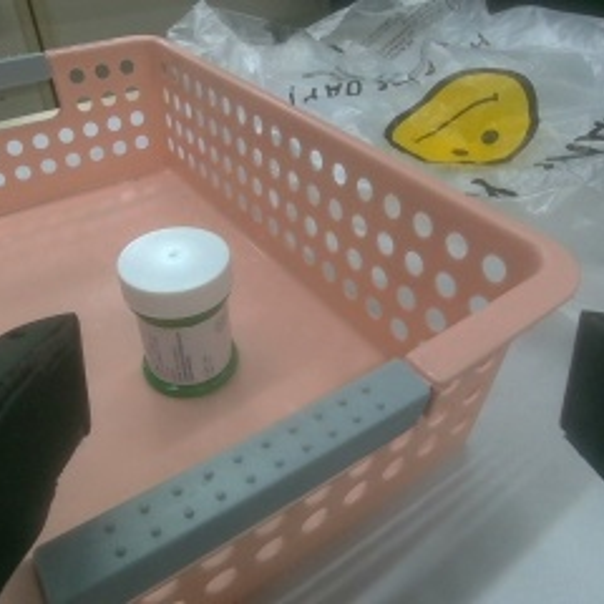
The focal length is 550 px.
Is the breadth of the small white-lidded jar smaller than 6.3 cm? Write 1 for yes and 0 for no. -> 1
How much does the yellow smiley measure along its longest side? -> 9.6 cm
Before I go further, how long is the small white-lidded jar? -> 6.6 cm
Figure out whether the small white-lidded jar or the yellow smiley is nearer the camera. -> the small white-lidded jar
